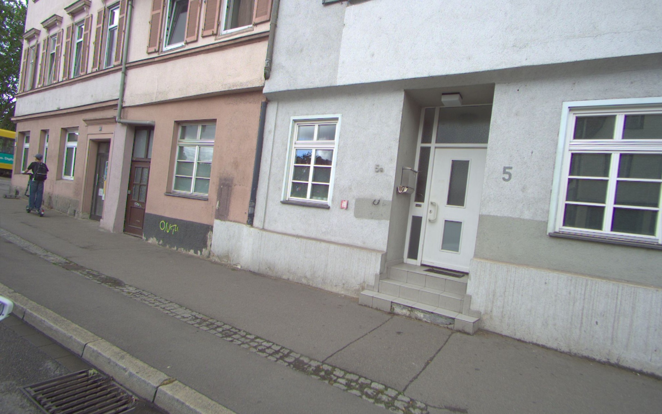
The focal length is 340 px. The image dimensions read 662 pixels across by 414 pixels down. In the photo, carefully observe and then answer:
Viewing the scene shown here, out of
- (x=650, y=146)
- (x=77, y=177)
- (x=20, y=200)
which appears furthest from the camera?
(x=20, y=200)

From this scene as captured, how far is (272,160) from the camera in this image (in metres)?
7.07

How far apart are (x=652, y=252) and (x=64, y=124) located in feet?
53.4

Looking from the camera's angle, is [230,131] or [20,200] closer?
[230,131]

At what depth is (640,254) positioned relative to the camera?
3967 mm

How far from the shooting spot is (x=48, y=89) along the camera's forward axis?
524 inches

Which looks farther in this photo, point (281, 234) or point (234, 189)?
point (234, 189)

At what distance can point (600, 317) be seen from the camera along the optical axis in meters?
4.00

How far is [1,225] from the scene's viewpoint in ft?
27.8

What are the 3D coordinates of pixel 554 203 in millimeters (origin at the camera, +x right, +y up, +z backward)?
(2914, 159, -4455)

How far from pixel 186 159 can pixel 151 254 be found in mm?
2476

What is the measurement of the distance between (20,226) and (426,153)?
33.5ft

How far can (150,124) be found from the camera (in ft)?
29.7

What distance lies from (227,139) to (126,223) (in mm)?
4702

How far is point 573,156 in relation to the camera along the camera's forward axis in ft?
14.5

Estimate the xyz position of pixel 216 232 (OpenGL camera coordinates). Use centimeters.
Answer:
(-262, -35, -767)

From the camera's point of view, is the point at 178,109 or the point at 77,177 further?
the point at 77,177

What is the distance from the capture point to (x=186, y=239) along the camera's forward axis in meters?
8.20

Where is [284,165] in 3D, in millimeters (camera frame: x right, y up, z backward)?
(-985, 1005, -6925)

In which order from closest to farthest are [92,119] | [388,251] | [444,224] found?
1. [388,251]
2. [444,224]
3. [92,119]

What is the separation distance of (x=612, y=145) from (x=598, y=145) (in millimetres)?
138

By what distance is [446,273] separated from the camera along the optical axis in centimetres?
582

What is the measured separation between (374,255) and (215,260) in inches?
153
